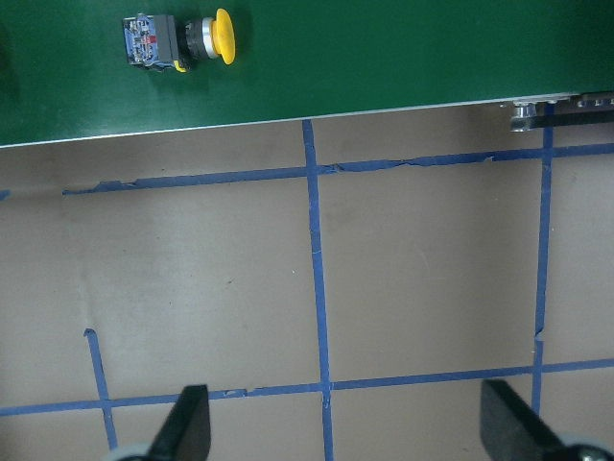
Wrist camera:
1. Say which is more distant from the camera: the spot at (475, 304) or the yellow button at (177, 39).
That's the spot at (475, 304).
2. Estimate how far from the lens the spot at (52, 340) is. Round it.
Its depth is about 48 cm.
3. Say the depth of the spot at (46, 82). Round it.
It's roughly 35 cm from the lens.
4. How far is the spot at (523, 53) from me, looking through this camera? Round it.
It's 36 cm away.
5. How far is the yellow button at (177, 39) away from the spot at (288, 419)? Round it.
About 40 cm, straight-line.
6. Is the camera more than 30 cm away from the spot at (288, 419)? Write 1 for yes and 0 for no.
1
